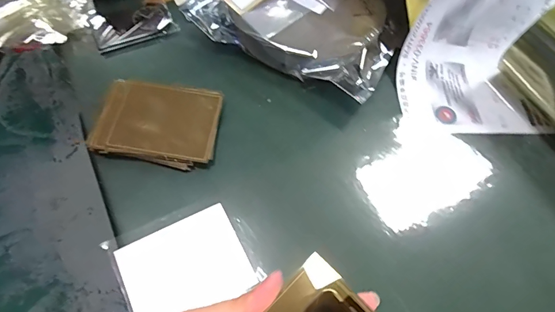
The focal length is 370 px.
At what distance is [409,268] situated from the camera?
0.35 meters

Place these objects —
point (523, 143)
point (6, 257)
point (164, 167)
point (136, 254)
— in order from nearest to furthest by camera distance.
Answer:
point (136, 254) → point (164, 167) → point (523, 143) → point (6, 257)

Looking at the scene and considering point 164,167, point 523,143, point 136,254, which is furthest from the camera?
point 523,143

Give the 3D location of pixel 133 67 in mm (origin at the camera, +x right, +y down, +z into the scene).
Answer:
(-161, -99, 408)

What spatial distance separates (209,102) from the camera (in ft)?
1.23

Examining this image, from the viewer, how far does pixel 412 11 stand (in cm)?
39.0

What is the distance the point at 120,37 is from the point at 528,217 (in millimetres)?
473

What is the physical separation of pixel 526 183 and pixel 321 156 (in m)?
0.21

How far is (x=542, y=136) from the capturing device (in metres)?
0.40

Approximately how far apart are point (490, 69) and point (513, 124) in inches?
2.92

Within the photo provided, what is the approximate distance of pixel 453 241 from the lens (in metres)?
0.36

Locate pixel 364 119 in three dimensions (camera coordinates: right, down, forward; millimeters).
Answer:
(93, -39, 390)

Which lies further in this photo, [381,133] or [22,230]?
[22,230]

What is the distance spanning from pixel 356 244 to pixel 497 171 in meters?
0.17

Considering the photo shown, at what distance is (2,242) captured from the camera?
3.341ft

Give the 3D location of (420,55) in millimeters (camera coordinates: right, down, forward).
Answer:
(164, -115, 419)

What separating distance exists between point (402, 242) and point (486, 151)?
0.14 m

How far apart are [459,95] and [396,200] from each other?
0.15 meters

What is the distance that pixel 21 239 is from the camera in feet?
3.39

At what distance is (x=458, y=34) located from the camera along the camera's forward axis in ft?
1.38

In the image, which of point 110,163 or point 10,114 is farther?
point 10,114

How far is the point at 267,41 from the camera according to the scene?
0.39 m
